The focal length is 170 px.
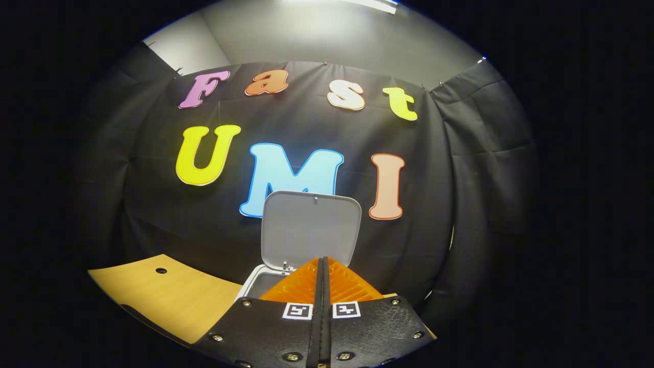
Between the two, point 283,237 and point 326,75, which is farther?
point 326,75

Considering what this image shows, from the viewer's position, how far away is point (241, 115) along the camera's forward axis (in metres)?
0.581

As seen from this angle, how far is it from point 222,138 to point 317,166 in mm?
427

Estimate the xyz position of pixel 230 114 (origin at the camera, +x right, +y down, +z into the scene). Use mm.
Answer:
(-422, -373, 572)

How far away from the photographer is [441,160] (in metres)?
0.659

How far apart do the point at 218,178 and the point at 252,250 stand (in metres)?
0.338

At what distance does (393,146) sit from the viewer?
66.4 centimetres

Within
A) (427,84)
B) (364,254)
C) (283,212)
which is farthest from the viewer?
(427,84)

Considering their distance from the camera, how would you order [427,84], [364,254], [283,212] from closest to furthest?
1. [283,212]
2. [364,254]
3. [427,84]

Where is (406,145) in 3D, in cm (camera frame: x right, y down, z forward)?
(38.4, -22.5, 67.6)

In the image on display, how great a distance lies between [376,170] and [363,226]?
0.258 metres

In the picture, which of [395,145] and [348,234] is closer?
[348,234]

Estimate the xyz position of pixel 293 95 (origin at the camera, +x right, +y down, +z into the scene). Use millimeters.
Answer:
(-145, -485, 635)

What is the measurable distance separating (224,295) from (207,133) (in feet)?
2.443

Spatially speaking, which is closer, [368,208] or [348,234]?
[348,234]

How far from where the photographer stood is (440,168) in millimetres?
653

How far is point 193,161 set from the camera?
513 millimetres

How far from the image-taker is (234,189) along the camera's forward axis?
0.541 m

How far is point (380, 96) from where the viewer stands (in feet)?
2.321

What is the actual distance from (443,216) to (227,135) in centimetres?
105.7

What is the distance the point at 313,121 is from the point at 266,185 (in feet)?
1.159

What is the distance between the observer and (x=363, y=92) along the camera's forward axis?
696 mm

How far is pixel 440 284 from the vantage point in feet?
1.719
